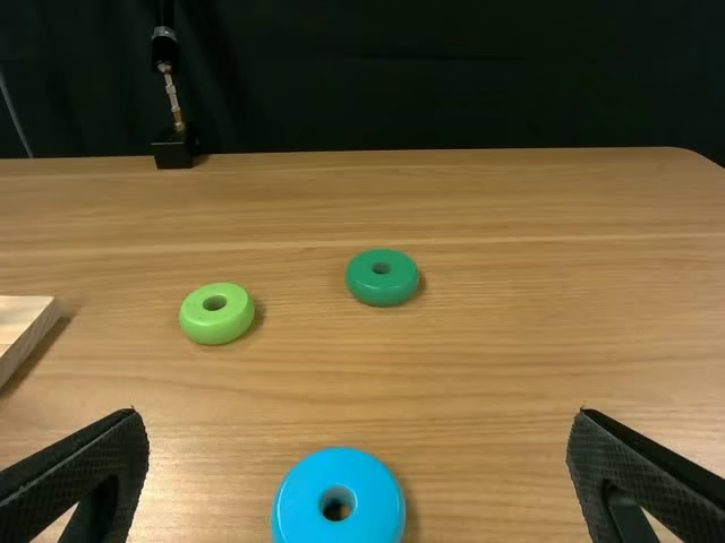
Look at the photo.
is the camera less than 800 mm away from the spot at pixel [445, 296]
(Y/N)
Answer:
Y
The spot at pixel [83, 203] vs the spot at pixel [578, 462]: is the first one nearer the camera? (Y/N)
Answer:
N
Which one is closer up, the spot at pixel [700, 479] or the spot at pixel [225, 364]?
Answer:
the spot at pixel [700, 479]
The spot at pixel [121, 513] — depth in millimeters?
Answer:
around 86 mm
